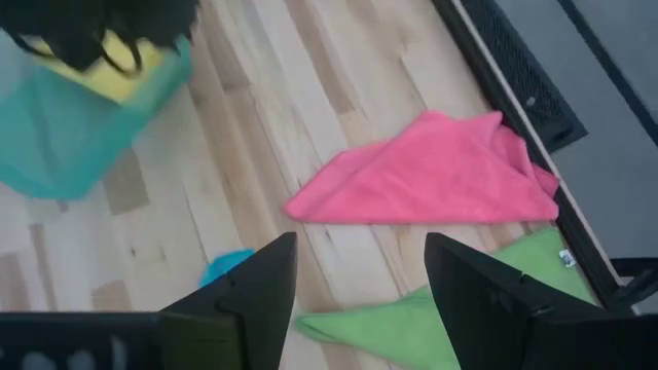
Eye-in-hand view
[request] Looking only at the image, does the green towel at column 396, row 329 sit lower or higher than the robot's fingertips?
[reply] lower
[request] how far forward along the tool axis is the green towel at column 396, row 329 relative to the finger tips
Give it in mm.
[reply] 208 millimeters
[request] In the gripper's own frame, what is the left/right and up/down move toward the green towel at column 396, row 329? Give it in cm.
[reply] right by 6.7 centimeters, down by 23.5 centimeters
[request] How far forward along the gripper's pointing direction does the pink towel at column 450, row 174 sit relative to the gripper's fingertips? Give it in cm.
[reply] 33.2 centimeters
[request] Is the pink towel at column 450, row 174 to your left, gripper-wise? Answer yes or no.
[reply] no
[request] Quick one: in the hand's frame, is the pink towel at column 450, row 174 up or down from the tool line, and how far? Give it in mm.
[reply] down by 86 millimeters
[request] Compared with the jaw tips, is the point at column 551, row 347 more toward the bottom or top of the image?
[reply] bottom
